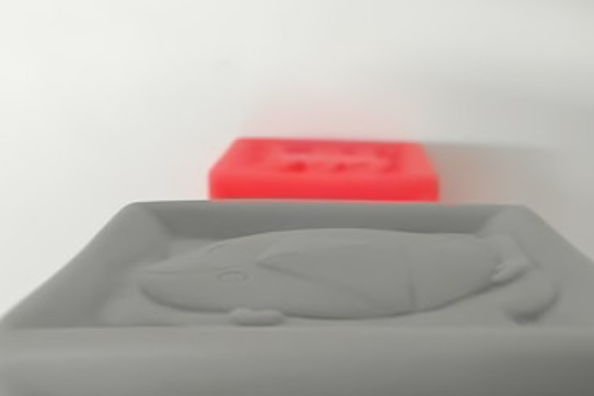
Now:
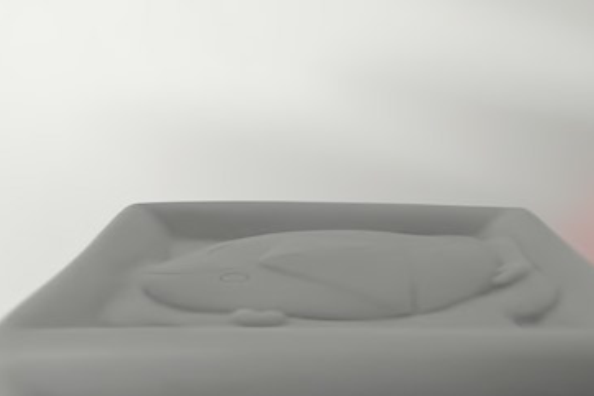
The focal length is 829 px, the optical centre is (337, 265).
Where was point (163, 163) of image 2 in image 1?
out of view
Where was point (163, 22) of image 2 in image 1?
out of view
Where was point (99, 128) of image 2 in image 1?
out of view
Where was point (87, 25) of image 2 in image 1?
out of view
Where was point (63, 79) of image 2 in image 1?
out of view
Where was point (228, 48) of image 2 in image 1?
out of view
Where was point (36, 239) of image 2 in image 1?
out of view
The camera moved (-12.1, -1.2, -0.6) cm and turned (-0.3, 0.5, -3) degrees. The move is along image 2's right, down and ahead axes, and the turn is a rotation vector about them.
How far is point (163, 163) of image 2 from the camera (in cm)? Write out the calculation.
In image 1: out of view, so can't triangulate
Depth by eye ≈ 24.4 cm
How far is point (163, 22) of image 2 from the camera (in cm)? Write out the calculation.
In image 1: out of view, so can't triangulate
Depth by eye ≈ 23.3 cm
